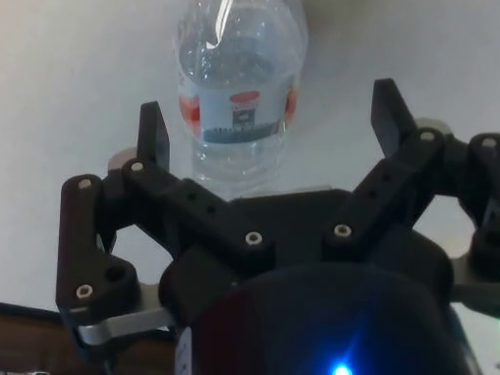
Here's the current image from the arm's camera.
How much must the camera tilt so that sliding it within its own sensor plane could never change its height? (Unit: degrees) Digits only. 62
